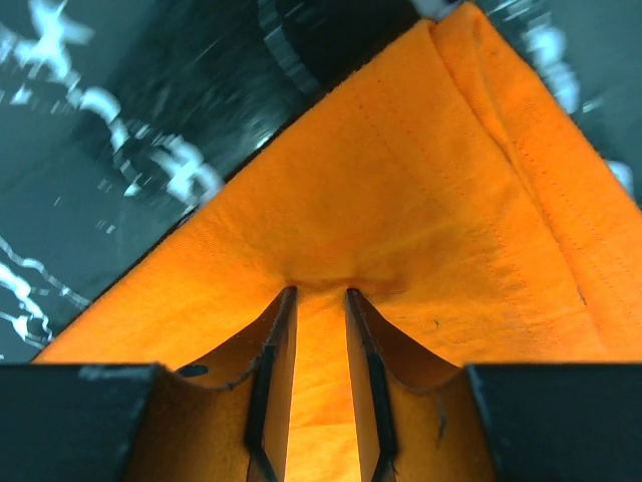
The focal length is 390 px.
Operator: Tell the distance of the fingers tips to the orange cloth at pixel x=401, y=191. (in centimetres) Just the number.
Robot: 5.5
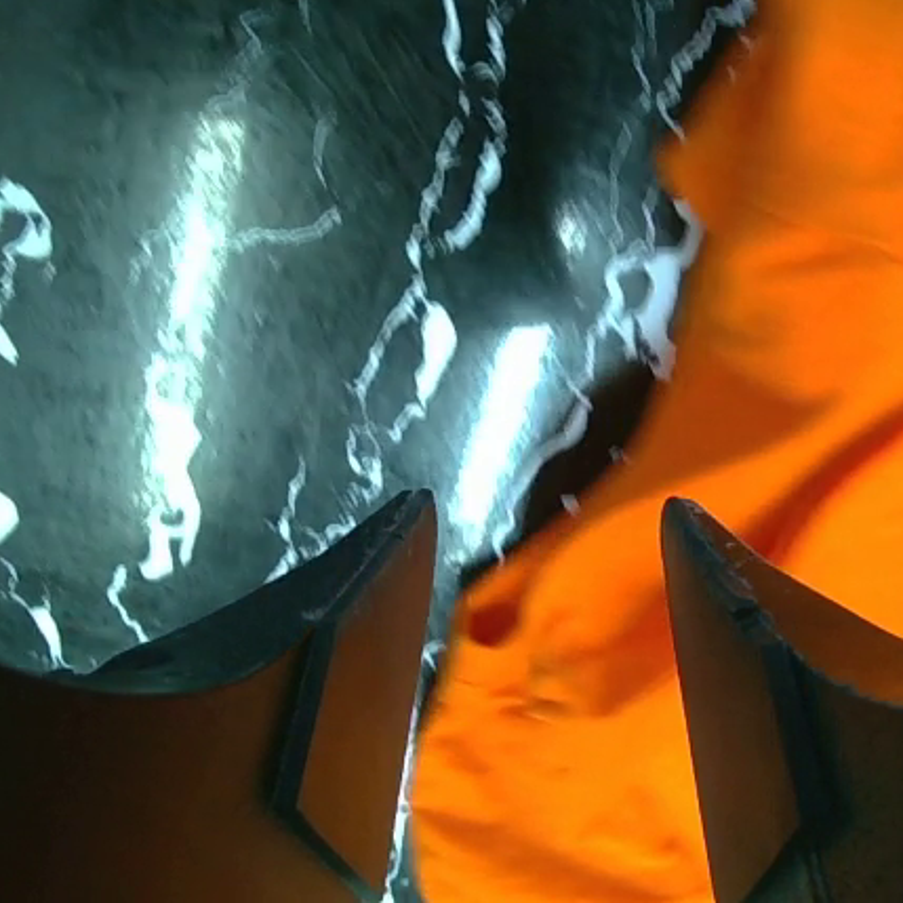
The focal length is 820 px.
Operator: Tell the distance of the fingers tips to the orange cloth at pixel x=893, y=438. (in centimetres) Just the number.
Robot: 12.8
